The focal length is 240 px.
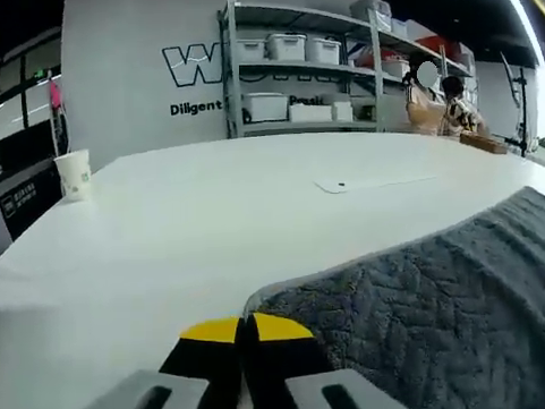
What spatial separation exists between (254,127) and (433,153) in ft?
5.525

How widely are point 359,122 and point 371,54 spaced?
1.078 m

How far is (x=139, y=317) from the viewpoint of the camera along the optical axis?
11.5cm

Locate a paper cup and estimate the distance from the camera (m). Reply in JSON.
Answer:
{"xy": [73, 175], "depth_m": 0.298}

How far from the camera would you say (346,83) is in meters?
2.658

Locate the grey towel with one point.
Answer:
(443,300)

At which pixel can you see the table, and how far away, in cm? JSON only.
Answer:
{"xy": [194, 222], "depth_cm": 23.2}

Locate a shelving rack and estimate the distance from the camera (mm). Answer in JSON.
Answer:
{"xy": [301, 74], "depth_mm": 2478}

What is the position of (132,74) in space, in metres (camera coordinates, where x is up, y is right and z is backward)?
(1.327, -1.356, -1.829)

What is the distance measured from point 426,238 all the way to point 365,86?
321.6 centimetres

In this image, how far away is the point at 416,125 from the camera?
4.265ft

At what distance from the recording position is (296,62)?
1811mm

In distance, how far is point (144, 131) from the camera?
6.880 feet

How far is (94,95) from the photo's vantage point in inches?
66.82

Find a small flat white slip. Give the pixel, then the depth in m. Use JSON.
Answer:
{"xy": [335, 184], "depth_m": 0.327}

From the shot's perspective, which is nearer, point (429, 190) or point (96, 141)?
point (429, 190)

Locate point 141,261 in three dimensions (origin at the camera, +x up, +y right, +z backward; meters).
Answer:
(-0.046, -0.105, -0.168)

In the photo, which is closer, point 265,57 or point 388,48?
point 265,57

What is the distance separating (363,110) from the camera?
2.727 m

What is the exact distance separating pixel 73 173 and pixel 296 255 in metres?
0.382

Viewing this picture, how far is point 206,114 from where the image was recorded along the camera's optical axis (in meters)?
2.301

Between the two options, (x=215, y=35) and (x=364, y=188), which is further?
(x=215, y=35)
